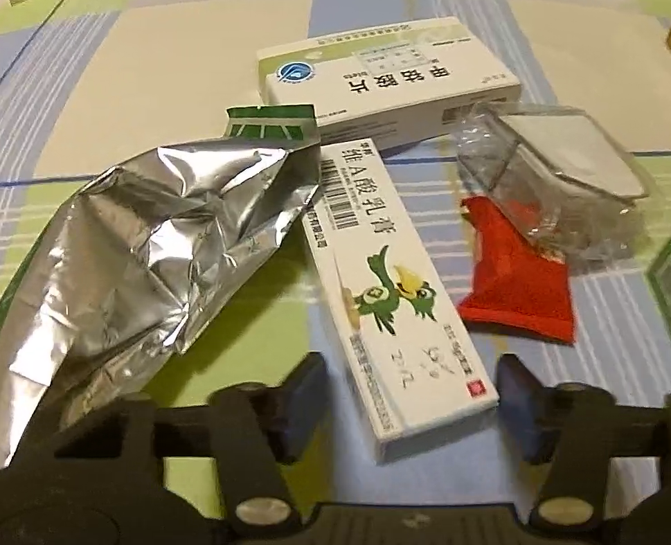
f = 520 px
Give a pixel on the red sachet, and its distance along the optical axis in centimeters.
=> (521,282), 18.3 centimetres
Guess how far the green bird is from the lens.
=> 16.8 centimetres
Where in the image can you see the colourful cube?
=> not in the image
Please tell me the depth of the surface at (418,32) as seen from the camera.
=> 25.6 centimetres
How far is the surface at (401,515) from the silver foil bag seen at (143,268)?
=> 14.0 centimetres
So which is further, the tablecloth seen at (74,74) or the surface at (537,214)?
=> the tablecloth seen at (74,74)
